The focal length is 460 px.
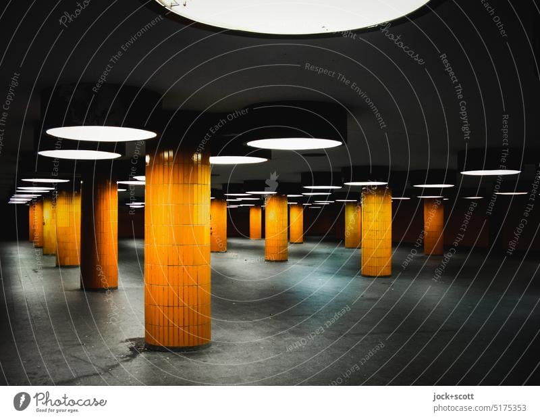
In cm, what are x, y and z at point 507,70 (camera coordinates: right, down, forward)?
(365, -213, 708)

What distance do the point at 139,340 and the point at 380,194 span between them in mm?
14899

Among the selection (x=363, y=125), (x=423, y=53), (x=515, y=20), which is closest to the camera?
(x=515, y=20)

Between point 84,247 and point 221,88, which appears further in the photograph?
point 84,247

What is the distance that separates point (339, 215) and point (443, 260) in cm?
3059

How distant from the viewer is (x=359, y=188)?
2861 cm

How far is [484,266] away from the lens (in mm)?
26953

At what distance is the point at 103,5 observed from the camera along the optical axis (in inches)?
190

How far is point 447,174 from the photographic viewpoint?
70.8 ft

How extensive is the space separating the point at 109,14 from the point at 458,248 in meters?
41.6

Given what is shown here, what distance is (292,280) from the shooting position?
20.7 metres

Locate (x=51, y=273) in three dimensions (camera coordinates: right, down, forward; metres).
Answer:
(-10.83, 3.16, 22.83)

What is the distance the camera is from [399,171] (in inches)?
888

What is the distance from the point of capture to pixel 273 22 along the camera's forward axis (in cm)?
519

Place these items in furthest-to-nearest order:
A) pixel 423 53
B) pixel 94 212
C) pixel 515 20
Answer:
pixel 94 212 → pixel 423 53 → pixel 515 20

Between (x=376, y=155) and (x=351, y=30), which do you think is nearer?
(x=351, y=30)

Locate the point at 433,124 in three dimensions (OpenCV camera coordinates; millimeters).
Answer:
(4179, -2172, 11805)

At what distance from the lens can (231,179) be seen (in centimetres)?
3044

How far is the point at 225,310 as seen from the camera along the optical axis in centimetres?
1420

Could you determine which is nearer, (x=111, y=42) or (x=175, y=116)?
(x=111, y=42)

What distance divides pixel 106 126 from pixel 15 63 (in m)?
1.60

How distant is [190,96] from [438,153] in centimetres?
1148

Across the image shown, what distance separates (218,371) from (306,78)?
17.7 feet
